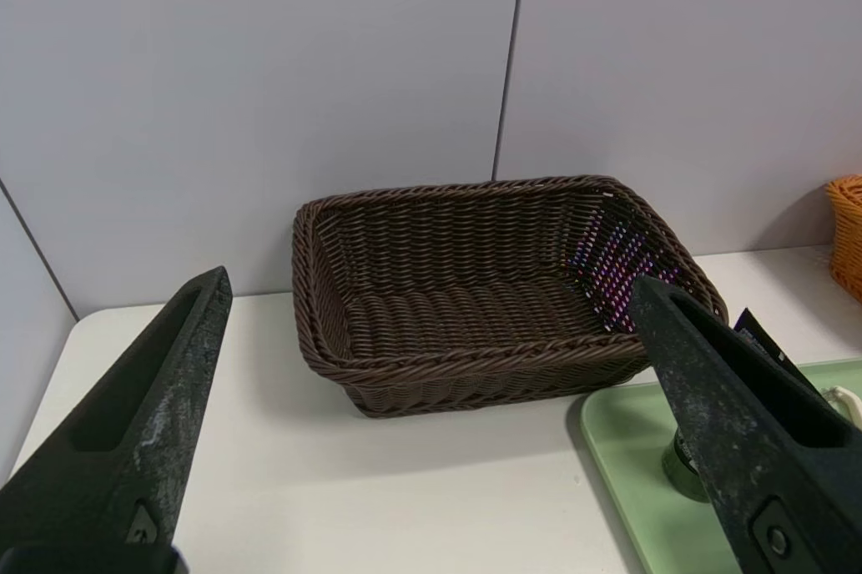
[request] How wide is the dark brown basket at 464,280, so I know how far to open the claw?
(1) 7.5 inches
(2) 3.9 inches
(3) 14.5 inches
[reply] (1) 7.5 inches
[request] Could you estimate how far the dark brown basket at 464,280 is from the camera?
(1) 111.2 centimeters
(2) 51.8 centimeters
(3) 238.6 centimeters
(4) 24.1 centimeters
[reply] (2) 51.8 centimeters
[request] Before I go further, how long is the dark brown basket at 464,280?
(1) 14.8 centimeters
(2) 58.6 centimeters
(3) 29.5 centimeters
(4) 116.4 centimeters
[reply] (3) 29.5 centimeters
